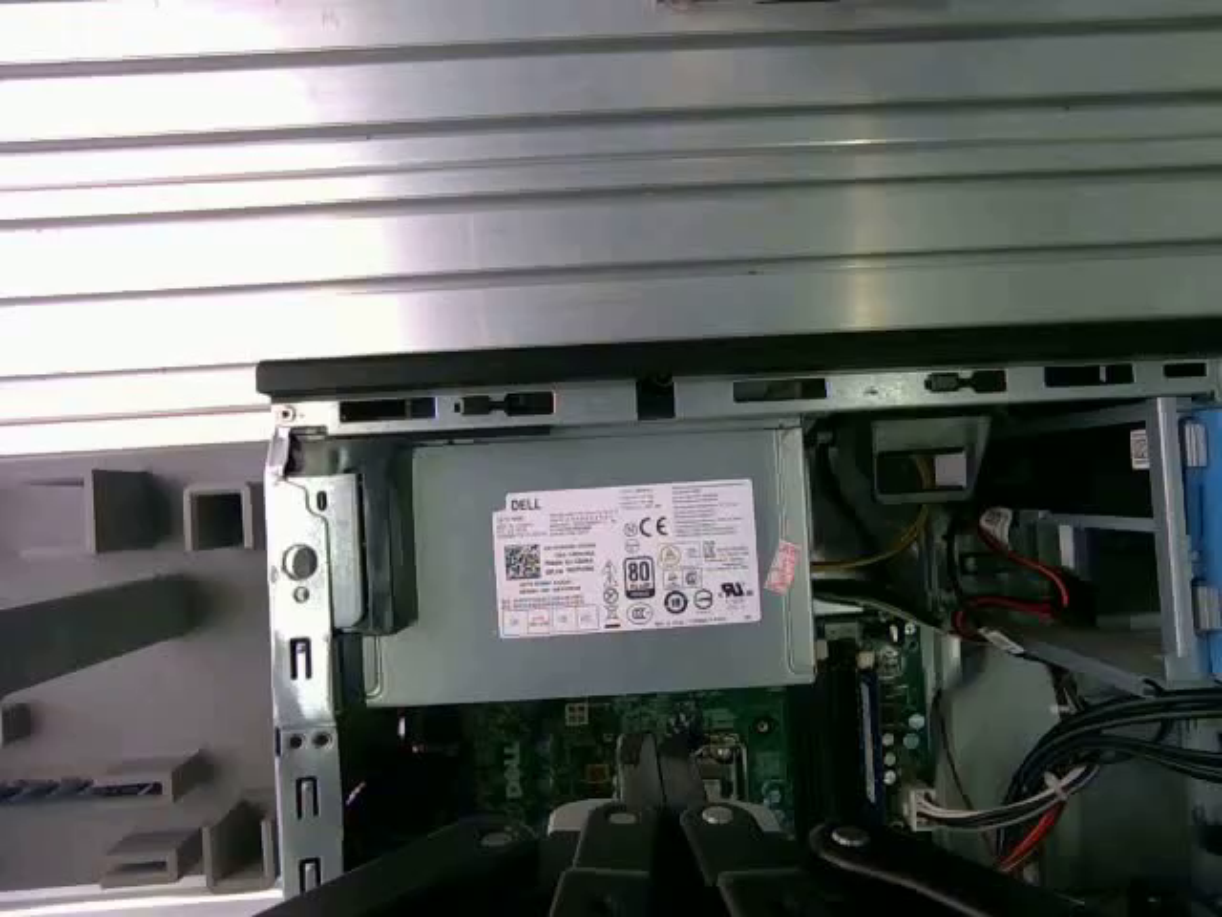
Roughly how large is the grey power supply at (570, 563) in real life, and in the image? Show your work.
True size ≈ 11.6 cm
Edges: (416, 572), (809, 550)
Apparent size = sqrt((809 - 416)^2 + (572 - 550)^2) = 394 px
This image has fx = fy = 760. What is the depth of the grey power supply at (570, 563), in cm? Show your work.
Distance from the camera = focal length * true size / apparent size = 760 * 11.6 / 394 = 22.4 cm
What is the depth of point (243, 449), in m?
0.375
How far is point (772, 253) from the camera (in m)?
0.388
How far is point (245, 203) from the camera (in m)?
0.383
